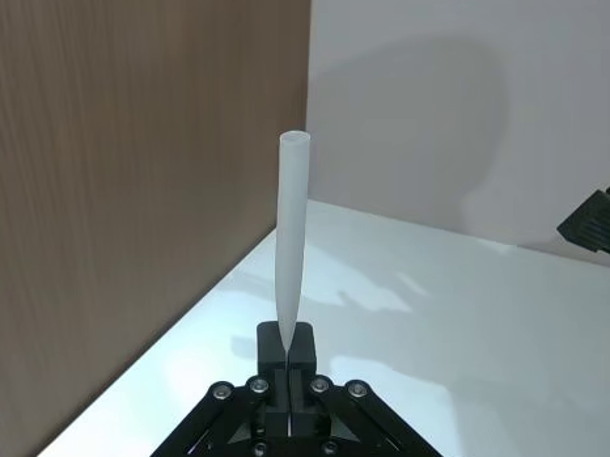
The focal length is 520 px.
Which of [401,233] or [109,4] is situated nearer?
[109,4]

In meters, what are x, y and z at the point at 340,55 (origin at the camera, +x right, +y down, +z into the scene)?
(0.048, -0.234, 0.702)

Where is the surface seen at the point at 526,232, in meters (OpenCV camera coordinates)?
(0.300, 0.005, 0.721)

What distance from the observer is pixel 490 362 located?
524 millimetres

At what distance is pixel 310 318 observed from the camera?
56.4 centimetres

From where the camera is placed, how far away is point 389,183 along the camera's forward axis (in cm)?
76.4

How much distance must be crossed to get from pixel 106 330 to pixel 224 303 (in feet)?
0.524

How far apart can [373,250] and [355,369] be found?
0.234 meters

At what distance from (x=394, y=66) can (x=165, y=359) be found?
46.5 cm

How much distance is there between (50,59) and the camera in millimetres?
319

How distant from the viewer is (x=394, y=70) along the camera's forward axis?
2.252 feet

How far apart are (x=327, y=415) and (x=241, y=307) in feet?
1.437

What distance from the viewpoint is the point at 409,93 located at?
2.276ft

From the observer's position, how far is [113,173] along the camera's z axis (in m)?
0.401

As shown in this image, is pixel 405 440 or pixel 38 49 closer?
pixel 405 440

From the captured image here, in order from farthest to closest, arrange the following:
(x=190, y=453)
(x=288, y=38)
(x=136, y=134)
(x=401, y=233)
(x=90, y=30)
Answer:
1. (x=401, y=233)
2. (x=288, y=38)
3. (x=136, y=134)
4. (x=90, y=30)
5. (x=190, y=453)

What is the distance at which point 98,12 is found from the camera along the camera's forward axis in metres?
0.347

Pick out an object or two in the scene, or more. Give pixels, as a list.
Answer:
- straw (291,225)
